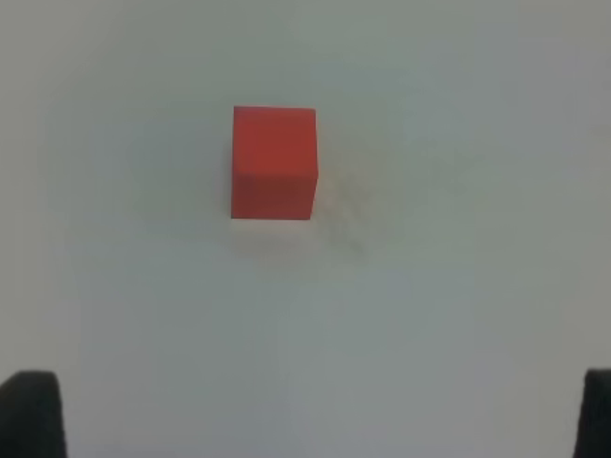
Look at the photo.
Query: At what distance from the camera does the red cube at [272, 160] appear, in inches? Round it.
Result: 13 in.
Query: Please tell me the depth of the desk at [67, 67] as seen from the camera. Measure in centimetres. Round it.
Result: 40 cm.
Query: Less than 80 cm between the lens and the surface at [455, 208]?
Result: Yes.
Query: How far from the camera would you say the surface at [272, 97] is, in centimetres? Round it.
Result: 41 cm.
